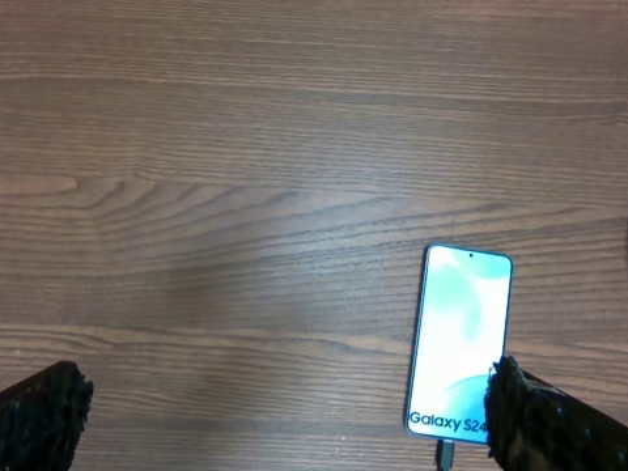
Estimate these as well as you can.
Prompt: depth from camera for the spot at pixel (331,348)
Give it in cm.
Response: 35.6 centimeters

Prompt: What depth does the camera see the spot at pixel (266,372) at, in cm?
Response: 34.9 centimeters

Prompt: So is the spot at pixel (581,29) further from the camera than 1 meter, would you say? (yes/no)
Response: no

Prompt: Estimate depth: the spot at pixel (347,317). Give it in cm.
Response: 36.0 centimeters

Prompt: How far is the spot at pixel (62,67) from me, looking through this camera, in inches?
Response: 14.0 inches

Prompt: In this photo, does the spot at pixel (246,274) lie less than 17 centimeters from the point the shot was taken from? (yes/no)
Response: no

